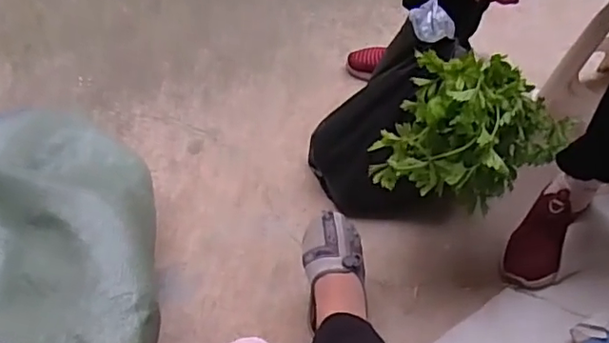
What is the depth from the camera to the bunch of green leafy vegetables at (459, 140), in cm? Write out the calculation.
Edge pixels: (371, 145), (567, 145)
True size across the line of sight ≈ 26.3 cm
Size in the image = 567 - 371 = 196 px
Focal length ≈ 580 px
Depth = focal length · true size / size in the image = 580 · 26.3 / 196 = 77.8 cm
